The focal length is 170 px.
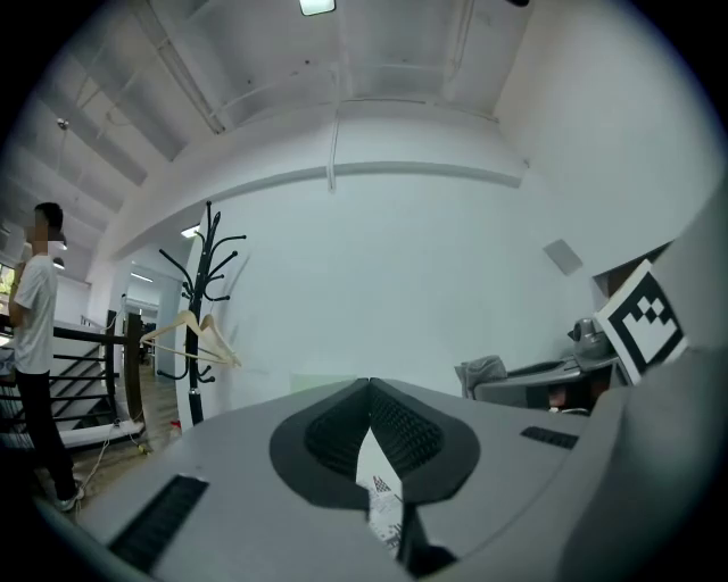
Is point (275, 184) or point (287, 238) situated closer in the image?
point (287, 238)

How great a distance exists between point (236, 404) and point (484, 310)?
1264mm

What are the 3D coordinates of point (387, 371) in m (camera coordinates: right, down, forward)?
(0.084, 0.314, 0.649)

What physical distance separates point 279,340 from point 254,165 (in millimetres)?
1269

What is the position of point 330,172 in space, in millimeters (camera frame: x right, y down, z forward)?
(-211, -710, 881)

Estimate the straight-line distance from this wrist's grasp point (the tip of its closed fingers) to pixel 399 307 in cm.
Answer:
61.4

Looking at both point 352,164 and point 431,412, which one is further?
point 352,164

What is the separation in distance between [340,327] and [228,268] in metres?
0.750

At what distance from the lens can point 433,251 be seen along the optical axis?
0.762 m

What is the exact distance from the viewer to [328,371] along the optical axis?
2.174ft

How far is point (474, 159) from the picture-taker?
0.843 metres

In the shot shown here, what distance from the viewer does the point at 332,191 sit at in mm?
892

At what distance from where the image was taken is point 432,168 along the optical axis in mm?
869

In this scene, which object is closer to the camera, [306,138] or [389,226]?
[389,226]

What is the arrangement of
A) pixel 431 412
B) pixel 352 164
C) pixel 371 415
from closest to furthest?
pixel 431 412
pixel 371 415
pixel 352 164

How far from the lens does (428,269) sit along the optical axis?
742mm

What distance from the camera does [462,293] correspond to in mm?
706

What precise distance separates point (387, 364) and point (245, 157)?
71.22 inches

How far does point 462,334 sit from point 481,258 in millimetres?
386

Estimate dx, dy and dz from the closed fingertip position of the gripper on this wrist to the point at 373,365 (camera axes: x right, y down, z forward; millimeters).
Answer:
(22, 239, 548)

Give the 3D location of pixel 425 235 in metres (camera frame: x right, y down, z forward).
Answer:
(0.288, -0.275, 0.784)

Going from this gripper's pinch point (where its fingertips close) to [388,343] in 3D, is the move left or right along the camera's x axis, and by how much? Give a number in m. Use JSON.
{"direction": "right", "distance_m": 0.081}

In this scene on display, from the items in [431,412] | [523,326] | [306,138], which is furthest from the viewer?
[306,138]

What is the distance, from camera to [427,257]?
757 millimetres

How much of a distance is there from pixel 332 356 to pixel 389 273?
429 mm

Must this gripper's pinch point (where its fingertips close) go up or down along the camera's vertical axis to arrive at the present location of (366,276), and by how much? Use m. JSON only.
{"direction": "up", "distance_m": 0.123}

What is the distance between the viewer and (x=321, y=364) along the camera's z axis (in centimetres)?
67.1
